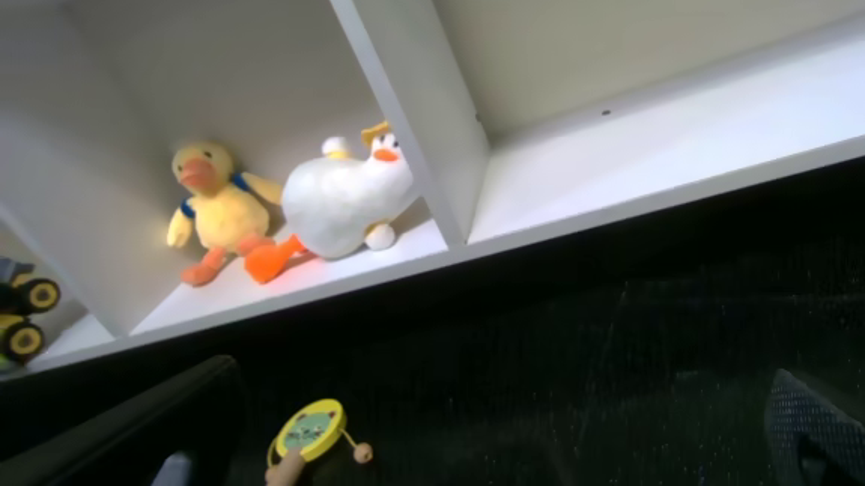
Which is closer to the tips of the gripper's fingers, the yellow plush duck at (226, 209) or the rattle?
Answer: the rattle
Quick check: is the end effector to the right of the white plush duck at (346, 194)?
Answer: yes
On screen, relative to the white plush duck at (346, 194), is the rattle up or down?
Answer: down
